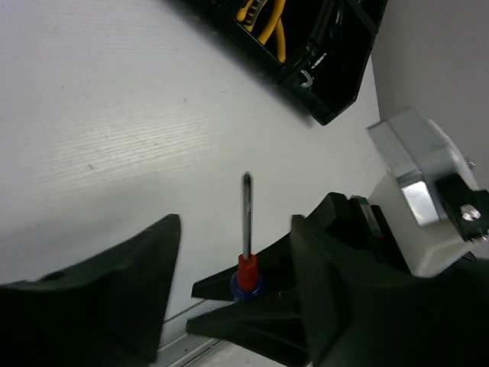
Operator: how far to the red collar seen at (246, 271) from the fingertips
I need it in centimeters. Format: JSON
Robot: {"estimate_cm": 4.1}
